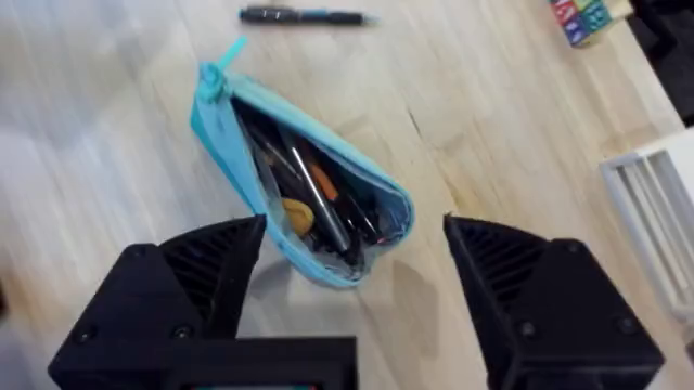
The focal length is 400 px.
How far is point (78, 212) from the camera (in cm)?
36.1
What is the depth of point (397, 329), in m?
0.385
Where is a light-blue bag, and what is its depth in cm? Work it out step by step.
Position in the image: (220, 133)
Edges: (197, 86), (378, 255)
Span in the image = √((378 − 197)² + (255 − 86)²) = 248 px
Actual span ≈ 20.4 cm
Distance from the camera = focal length × actual span ÷ span in the image = 400 × 20.4 ÷ 248 = 32.9 cm
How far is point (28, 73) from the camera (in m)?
0.374
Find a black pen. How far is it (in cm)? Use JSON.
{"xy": [271, 15], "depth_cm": 41.2}
